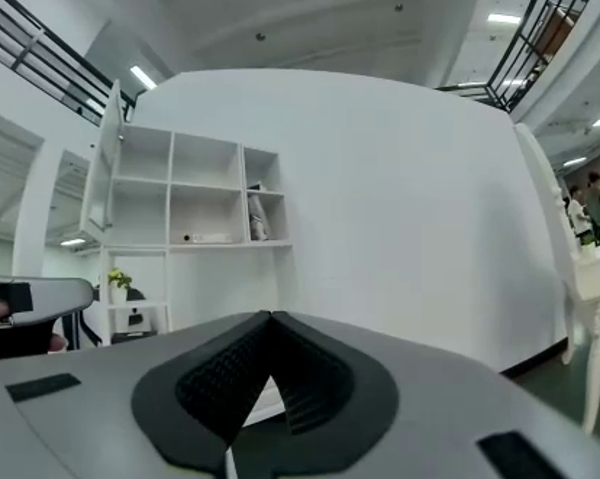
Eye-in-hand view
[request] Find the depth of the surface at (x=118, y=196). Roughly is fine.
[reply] 0.9 m
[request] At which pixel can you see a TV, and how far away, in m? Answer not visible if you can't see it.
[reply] not visible
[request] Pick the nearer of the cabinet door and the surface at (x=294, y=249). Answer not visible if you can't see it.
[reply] The cabinet door
